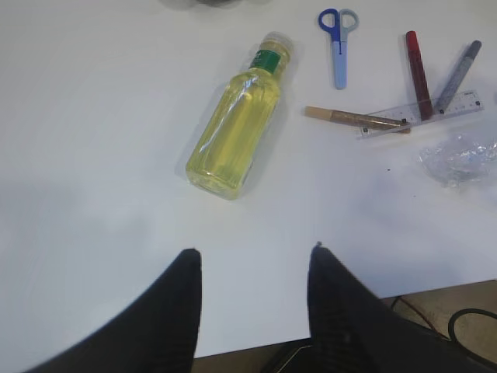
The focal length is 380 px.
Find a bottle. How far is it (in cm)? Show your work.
Pixel: (220, 162)
Edge pixels: (220, 102), (268, 123)
Apparent size = sqrt((268 - 220)**2 + (123 - 102)**2) = 52 px
Actual size ~ 5.7 cm
Distance = focal length * actual size / apparent size = 380 * 5.7 / 52 = 41.7 cm
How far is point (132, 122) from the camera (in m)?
0.461
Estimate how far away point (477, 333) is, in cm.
109.4
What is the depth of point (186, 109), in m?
0.470
